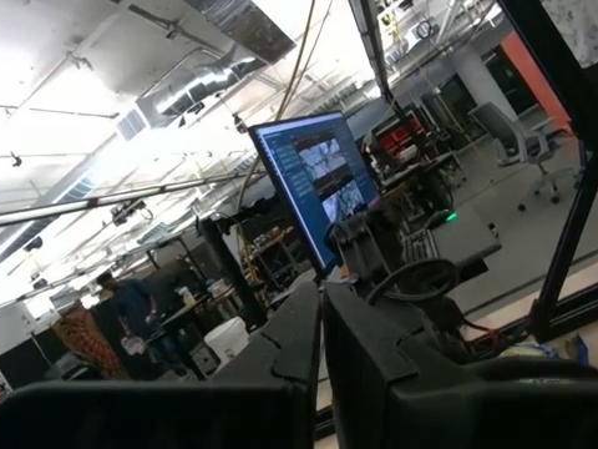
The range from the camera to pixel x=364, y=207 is 58in.
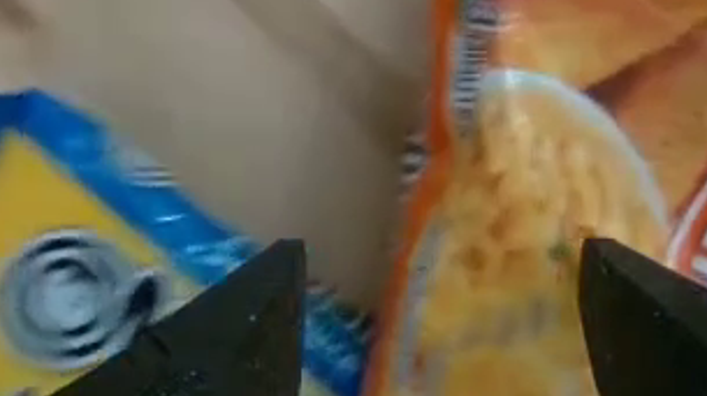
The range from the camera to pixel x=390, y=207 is 6in.
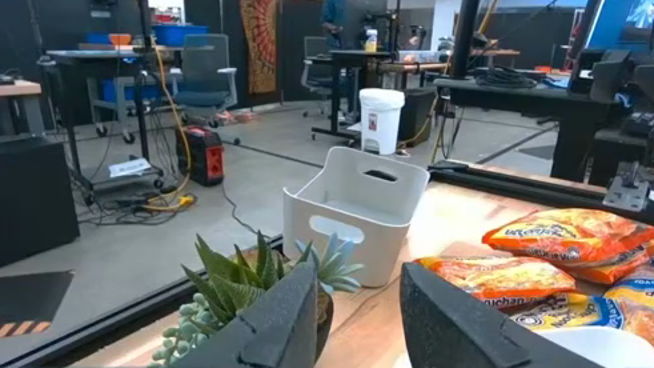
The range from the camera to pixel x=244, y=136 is 189in.
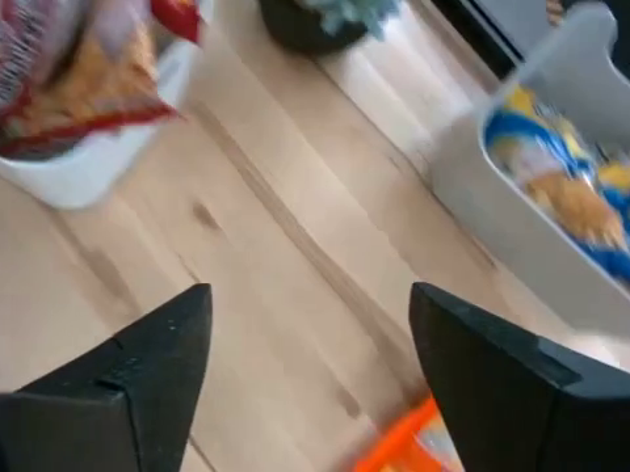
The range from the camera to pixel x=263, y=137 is 11in.
